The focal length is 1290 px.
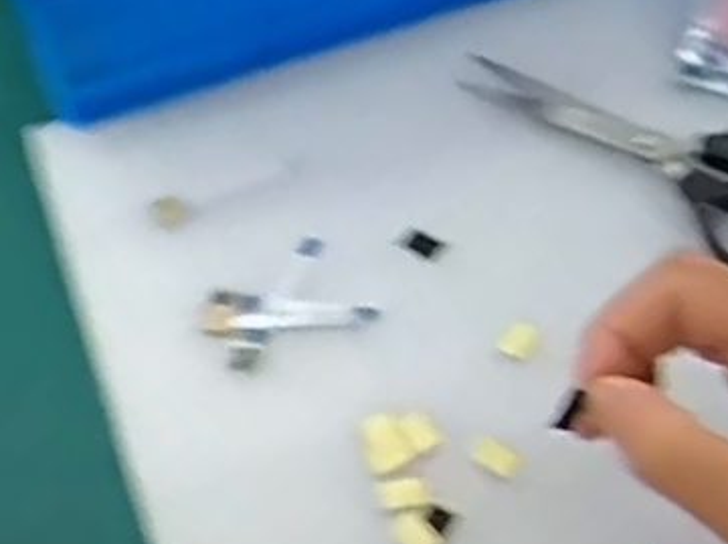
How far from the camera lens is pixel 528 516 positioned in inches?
16.80

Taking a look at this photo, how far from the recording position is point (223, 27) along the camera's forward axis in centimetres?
50.1

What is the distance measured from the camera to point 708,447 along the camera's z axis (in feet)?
1.073

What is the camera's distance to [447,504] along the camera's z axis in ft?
1.413

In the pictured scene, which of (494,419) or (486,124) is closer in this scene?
(494,419)

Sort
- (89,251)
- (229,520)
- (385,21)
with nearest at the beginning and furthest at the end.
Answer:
(229,520) → (89,251) → (385,21)

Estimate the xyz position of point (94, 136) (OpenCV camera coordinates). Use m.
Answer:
(-0.103, -0.052, 0.511)

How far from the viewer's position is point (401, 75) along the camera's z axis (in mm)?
529

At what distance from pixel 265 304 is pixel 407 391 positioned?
0.203 ft

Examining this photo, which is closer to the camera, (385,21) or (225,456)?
(225,456)

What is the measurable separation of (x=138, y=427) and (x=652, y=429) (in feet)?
0.630

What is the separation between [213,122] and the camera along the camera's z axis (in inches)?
20.39

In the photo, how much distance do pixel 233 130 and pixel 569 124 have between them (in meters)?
0.132

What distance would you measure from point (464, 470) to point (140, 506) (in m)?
0.109

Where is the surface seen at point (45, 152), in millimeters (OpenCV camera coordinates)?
(-121, -45, 511)

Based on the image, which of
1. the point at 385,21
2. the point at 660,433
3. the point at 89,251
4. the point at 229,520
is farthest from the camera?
the point at 385,21

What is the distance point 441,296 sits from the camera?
1.560ft

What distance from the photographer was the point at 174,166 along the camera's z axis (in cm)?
50.8

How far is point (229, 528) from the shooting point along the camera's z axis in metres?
0.431

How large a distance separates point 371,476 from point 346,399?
3.2cm

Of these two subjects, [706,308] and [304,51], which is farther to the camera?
[304,51]

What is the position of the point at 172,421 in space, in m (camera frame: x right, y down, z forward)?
(-0.065, 0.051, 0.449)

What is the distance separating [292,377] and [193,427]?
0.127ft
